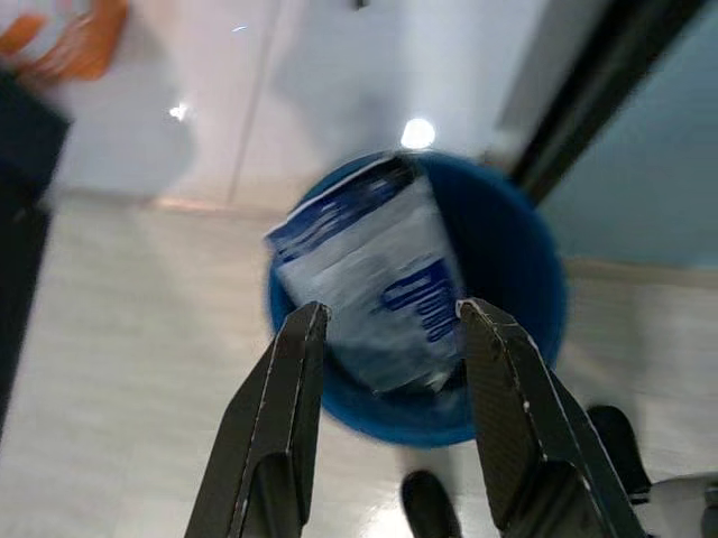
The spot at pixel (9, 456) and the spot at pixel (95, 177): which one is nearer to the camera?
The spot at pixel (9, 456).
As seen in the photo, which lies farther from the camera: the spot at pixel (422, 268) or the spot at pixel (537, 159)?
The spot at pixel (422, 268).
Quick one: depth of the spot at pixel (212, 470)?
Approximately 6.6 centimeters.
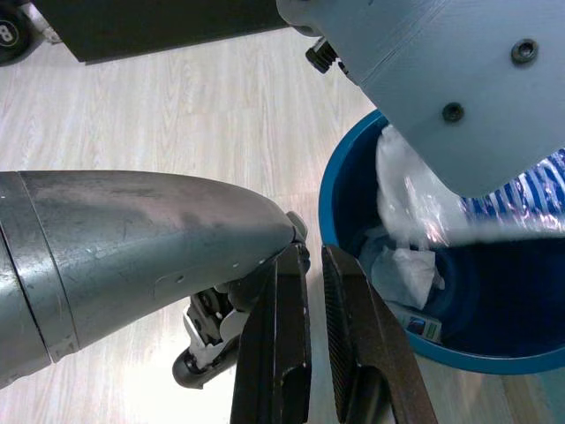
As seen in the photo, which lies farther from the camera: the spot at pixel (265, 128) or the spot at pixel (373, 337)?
The spot at pixel (265, 128).
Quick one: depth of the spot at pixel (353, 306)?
Approximately 7.8 centimeters.
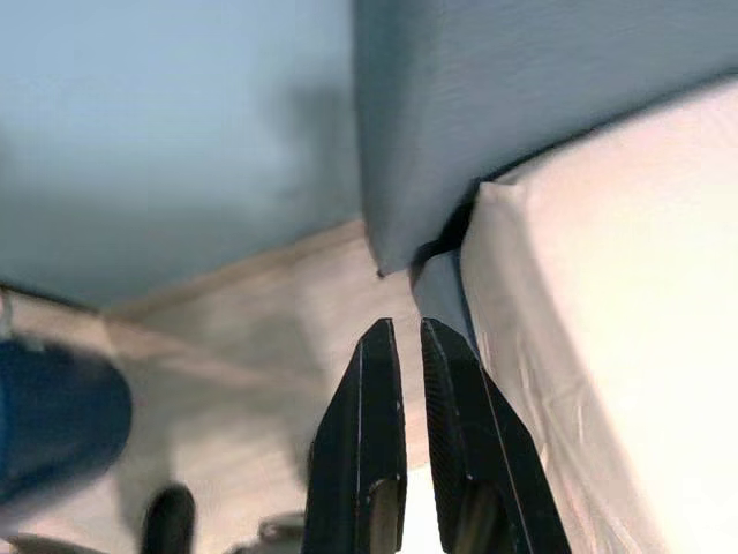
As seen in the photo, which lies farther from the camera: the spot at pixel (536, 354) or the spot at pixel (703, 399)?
The spot at pixel (536, 354).
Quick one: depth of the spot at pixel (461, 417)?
Approximately 7.6 centimeters.
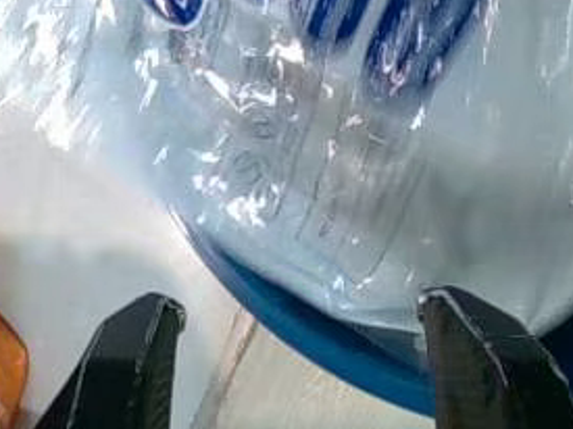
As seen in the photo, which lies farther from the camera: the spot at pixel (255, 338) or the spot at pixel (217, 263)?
The spot at pixel (255, 338).
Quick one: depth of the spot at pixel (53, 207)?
Approximately 83.9 centimeters.
